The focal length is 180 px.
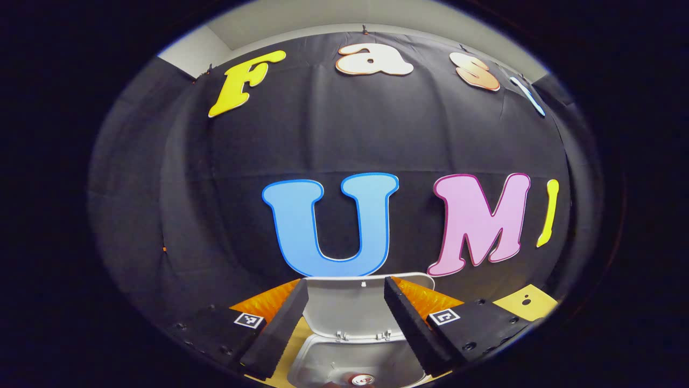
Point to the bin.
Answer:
(323, 358)

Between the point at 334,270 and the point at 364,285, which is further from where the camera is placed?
the point at 334,270

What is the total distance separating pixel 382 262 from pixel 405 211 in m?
0.154

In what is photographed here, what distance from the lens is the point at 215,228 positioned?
447mm

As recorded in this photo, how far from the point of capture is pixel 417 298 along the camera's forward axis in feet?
0.296

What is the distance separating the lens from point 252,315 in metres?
0.067

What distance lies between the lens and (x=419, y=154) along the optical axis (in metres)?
0.371

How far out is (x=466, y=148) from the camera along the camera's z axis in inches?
13.54

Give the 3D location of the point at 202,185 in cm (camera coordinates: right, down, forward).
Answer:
(-46.6, -4.4, 42.5)

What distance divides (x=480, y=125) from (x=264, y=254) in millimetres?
753

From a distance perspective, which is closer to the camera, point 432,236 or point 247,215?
point 432,236

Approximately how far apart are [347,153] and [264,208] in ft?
0.883

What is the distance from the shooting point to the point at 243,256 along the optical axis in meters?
0.459

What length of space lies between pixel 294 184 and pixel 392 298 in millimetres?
355

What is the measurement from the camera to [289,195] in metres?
0.405

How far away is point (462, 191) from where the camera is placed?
0.350 meters

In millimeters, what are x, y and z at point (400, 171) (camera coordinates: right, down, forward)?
(130, -70, 382)

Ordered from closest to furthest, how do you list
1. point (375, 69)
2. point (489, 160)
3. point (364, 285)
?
point (364, 285) < point (489, 160) < point (375, 69)

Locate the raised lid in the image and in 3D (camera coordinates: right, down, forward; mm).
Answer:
(350, 307), at (9, 184, 206)
